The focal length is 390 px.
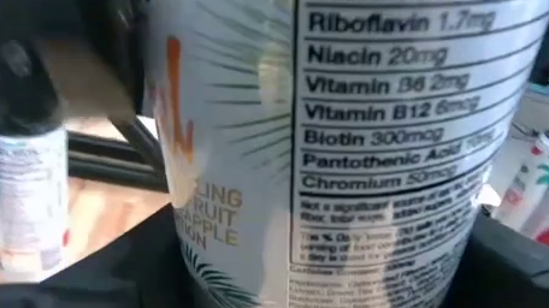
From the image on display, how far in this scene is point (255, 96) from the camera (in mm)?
48

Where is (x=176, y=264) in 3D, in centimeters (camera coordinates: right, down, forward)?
(-1.8, 2.0, 7.3)

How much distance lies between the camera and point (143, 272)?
0.205ft

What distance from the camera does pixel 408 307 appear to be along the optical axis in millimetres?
67

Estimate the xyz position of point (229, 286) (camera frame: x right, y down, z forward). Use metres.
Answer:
(-0.007, 0.022, 0.066)

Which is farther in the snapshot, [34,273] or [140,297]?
[34,273]

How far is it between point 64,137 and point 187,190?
30.1 centimetres

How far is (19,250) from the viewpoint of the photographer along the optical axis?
0.33 m

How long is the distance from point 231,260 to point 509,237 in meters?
0.05

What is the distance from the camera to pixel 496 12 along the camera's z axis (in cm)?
4.4

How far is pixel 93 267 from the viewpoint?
64 millimetres

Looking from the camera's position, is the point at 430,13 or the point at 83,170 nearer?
the point at 430,13

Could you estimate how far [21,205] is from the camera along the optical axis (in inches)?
12.07

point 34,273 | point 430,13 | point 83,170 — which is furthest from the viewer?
point 83,170

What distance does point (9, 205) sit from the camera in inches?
12.00

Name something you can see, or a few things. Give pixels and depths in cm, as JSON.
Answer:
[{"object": "can", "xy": [377, 105], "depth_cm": 4.7}]

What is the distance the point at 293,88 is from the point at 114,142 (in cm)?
53.4

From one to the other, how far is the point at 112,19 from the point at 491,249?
7.2 cm
